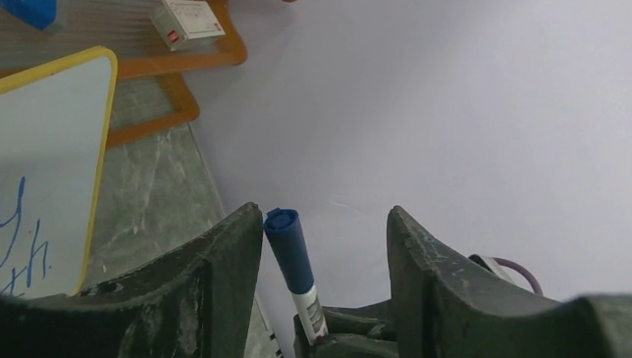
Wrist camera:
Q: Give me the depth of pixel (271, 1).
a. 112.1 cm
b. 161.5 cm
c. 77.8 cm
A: c
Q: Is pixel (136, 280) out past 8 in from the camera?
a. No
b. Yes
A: a
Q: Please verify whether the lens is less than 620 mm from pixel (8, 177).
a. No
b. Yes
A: b
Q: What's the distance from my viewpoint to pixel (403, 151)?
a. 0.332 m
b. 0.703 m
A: b
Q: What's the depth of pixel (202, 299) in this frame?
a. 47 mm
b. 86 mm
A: b
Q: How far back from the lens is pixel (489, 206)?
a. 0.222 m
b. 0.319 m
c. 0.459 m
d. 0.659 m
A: d
